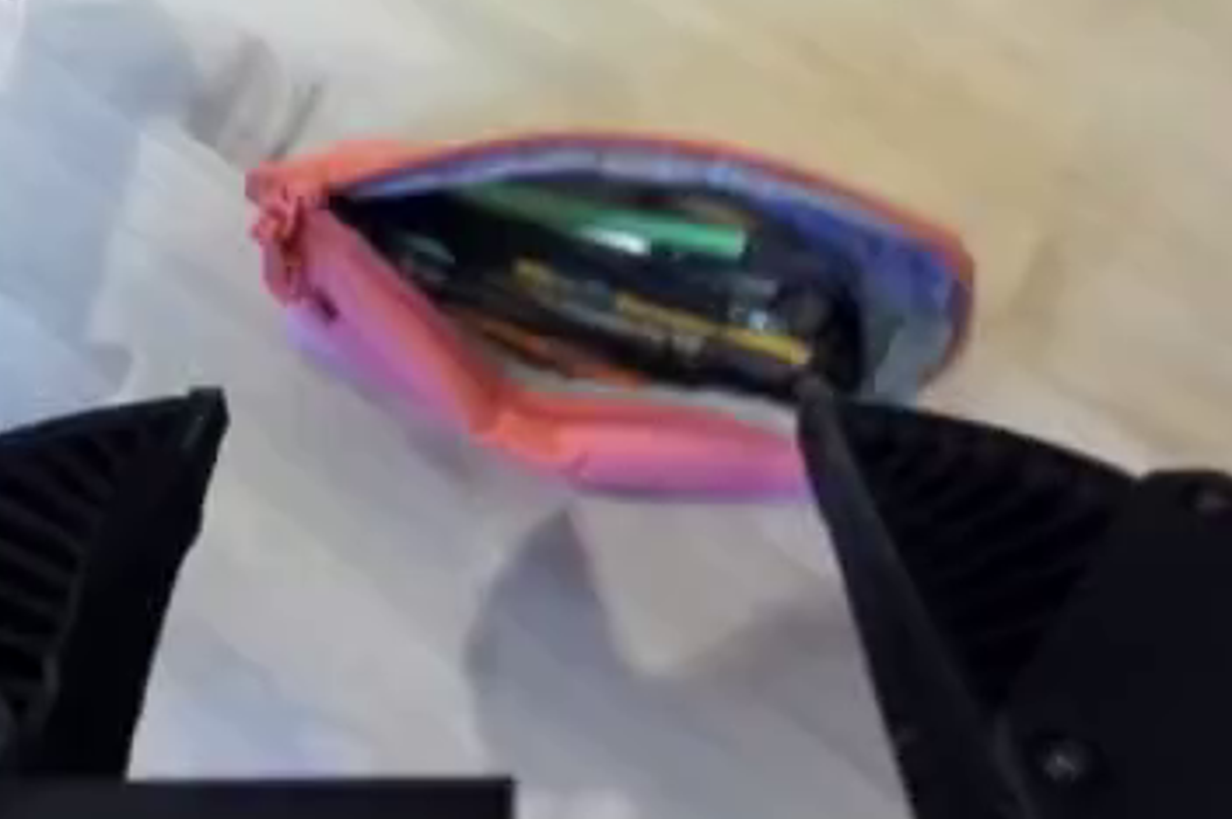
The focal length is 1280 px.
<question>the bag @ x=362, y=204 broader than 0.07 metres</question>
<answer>Yes.</answer>
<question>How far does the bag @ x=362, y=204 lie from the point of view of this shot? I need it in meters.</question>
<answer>About 0.394 metres.</answer>
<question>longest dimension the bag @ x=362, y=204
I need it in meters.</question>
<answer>About 0.214 metres.</answer>
